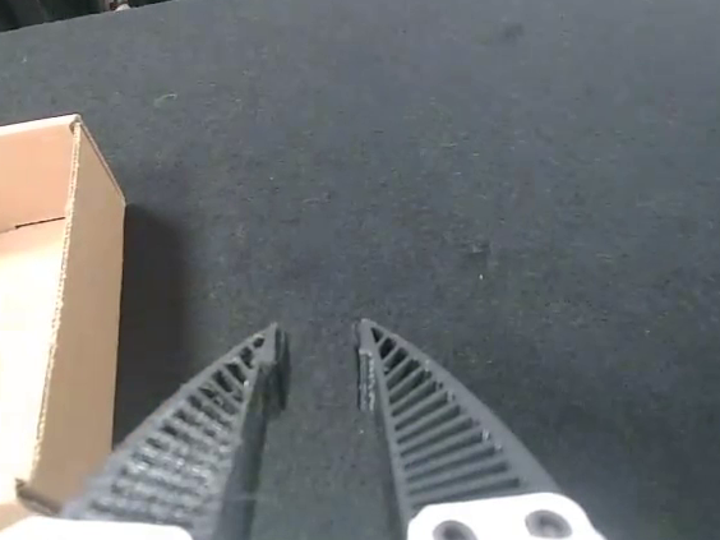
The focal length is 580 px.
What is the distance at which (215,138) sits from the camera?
0.30 m

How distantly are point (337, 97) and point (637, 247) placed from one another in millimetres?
166

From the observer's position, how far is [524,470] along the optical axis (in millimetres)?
93

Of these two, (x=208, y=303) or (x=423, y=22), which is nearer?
(x=208, y=303)

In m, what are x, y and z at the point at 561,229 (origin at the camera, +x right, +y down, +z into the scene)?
(0.085, -0.017, 0.248)

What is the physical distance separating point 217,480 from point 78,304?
0.14m

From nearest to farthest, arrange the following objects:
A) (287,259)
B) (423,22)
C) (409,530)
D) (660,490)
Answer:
(409,530) < (660,490) < (287,259) < (423,22)

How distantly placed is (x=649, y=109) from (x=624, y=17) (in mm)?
78

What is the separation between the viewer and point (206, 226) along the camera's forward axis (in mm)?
266

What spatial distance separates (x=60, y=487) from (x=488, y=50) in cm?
28.9

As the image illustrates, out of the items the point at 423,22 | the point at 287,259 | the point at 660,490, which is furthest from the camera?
the point at 423,22

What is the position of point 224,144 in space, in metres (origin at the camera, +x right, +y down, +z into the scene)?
(-0.070, -0.065, 0.297)

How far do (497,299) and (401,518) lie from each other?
6.10 inches

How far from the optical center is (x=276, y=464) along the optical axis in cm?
20.1

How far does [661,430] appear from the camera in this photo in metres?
0.20

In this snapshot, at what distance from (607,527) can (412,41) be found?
26.4 centimetres

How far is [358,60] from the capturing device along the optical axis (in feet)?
1.08

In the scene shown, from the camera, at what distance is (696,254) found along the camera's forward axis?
236 millimetres

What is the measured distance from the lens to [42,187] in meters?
0.26

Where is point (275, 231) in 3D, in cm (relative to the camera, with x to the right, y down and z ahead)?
(-3.8, -1.7, 26.0)

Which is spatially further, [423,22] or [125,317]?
[423,22]

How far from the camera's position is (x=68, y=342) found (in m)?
0.19

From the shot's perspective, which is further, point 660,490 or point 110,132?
point 110,132
